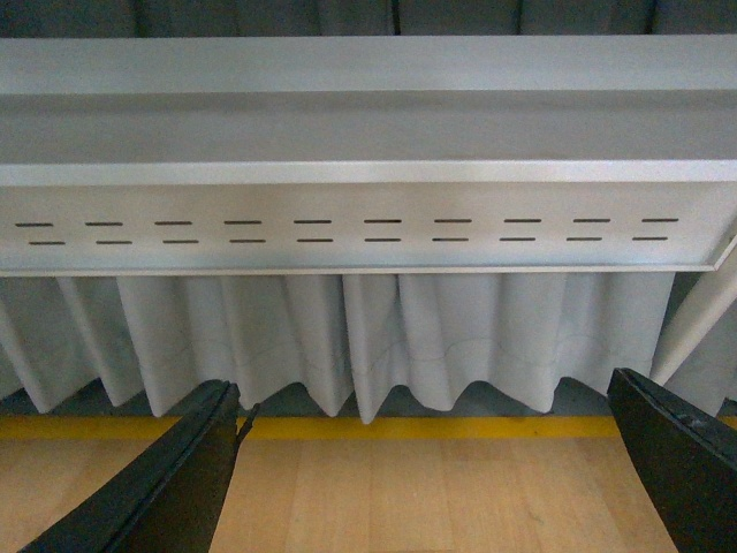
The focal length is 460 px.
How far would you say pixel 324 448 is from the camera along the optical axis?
784 millimetres

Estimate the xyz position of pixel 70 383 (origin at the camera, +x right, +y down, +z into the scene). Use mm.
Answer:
(-537, 182, 818)

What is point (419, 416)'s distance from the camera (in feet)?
2.73

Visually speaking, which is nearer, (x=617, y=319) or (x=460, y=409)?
(x=617, y=319)

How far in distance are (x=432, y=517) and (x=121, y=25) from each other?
75.8 centimetres

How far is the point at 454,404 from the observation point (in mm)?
838

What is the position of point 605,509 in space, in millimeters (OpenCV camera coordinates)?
(354, 342, 682)

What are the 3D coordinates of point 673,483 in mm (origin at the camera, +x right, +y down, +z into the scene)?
(54, 36, 80)

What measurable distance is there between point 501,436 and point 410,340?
0.25 metres

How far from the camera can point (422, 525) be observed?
67.4cm

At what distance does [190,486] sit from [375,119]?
457 millimetres

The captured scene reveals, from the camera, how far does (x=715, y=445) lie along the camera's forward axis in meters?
0.07

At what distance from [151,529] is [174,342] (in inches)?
29.01

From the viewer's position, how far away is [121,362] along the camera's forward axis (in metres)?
0.79

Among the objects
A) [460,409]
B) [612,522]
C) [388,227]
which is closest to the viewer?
[388,227]

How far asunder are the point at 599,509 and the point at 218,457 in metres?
0.77

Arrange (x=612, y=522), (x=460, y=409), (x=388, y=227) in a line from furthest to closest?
1. (x=460, y=409)
2. (x=612, y=522)
3. (x=388, y=227)

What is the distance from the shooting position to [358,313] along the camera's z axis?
68.2cm

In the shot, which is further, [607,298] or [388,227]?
[607,298]

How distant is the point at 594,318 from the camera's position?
2.391 ft

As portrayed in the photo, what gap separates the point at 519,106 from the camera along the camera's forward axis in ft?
1.65

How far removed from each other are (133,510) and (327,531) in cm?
67.9
